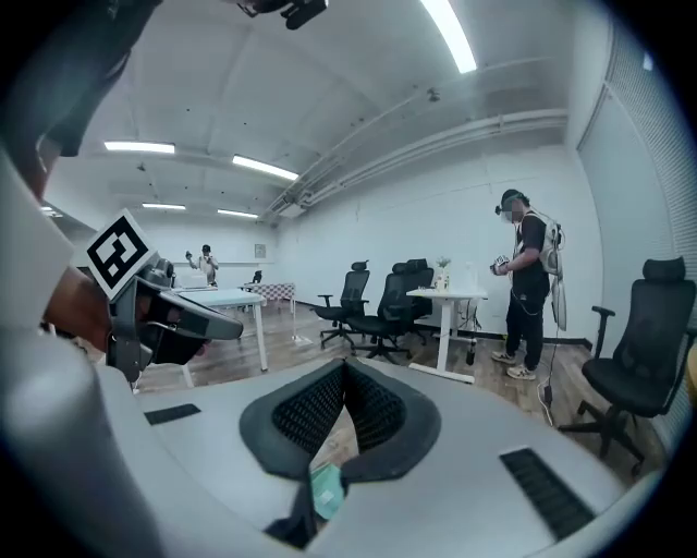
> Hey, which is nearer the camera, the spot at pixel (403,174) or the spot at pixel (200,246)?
The spot at pixel (403,174).
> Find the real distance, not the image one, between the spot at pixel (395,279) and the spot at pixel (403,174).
Approximately 6.6 ft.
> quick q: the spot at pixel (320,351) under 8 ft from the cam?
Yes.
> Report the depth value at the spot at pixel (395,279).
Approximately 6.3 ft.
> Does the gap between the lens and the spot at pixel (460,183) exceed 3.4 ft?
Yes.
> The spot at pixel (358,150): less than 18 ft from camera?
Yes.
